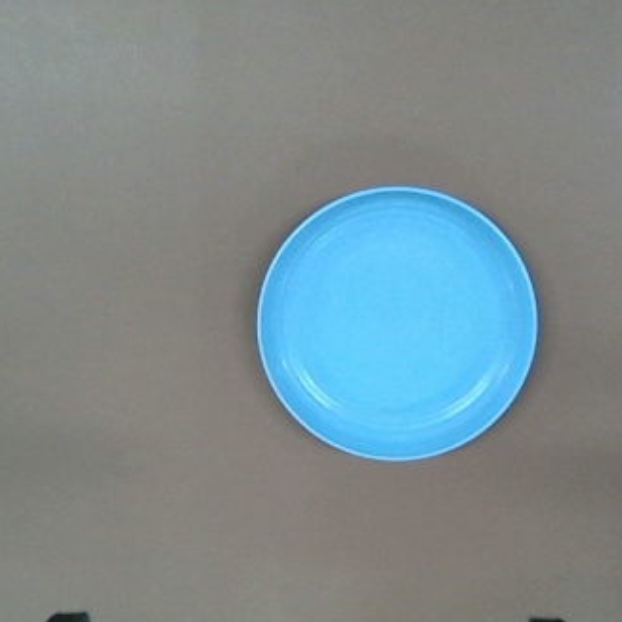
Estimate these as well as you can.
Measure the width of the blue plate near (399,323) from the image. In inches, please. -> Something like 7.9in.
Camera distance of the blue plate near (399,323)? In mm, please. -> Roughly 538mm from the viewpoint.
